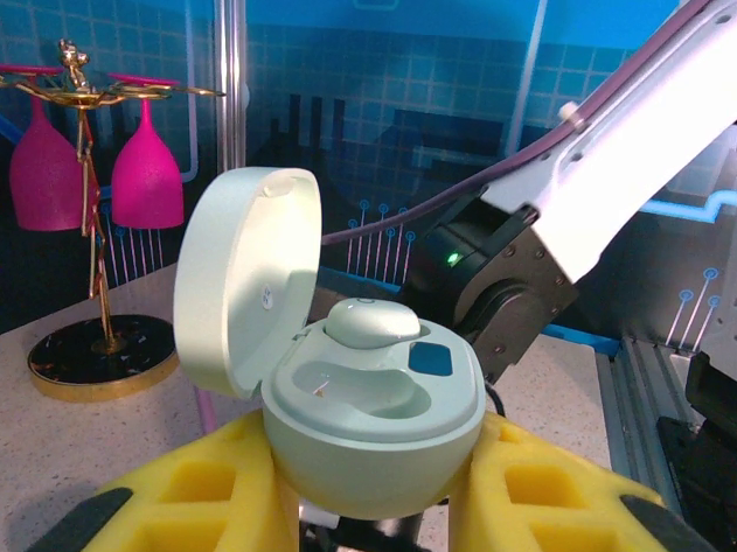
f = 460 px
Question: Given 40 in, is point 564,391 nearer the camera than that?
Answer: Yes.

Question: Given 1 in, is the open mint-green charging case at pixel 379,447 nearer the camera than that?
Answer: No.

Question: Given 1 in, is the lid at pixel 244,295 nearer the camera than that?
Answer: No.

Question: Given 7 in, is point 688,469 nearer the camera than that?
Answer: No.

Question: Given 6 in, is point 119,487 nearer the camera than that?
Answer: Yes.

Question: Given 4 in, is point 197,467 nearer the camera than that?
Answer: Yes.

